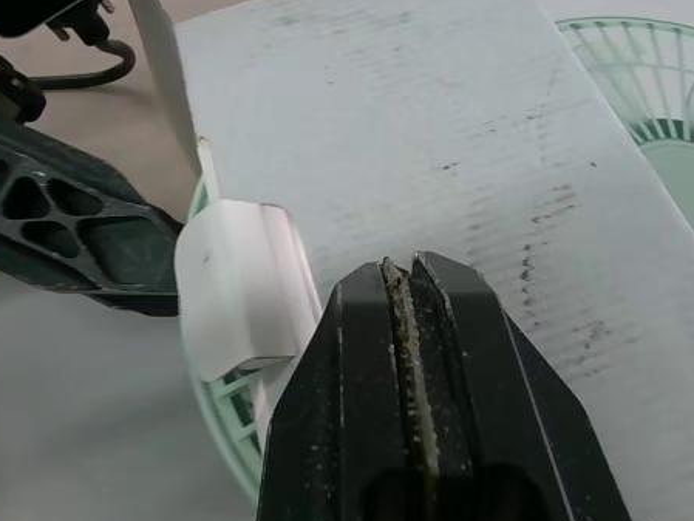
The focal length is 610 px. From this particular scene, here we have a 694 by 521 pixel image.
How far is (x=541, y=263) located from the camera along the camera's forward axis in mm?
106

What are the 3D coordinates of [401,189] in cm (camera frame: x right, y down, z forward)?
(1.0, -1.4, 11.5)

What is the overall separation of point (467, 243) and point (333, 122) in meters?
0.04

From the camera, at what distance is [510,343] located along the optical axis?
7.3 centimetres

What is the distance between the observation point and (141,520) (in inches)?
6.57

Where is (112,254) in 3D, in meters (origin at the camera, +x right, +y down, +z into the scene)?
(-0.048, -0.001, 0.123)

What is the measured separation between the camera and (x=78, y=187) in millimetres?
120

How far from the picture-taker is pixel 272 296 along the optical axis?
10.3cm

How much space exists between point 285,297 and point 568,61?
3.11 inches

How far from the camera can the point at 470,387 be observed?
0.211ft

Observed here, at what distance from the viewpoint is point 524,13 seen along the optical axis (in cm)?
13.3

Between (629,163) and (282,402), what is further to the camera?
(629,163)

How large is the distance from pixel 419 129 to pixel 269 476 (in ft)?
0.26

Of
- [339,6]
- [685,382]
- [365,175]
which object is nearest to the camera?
[685,382]

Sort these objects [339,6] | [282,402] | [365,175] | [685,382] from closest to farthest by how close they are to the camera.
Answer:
1. [282,402]
2. [685,382]
3. [365,175]
4. [339,6]

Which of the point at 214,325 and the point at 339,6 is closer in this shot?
the point at 214,325

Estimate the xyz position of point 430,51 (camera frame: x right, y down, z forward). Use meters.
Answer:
(0.018, -0.046, 0.130)

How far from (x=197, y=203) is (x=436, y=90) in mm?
54

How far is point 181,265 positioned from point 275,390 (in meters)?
0.03

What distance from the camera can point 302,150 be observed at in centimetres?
12.0

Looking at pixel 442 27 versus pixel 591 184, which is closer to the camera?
pixel 591 184

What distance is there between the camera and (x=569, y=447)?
0.207 ft

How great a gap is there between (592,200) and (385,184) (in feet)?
0.13
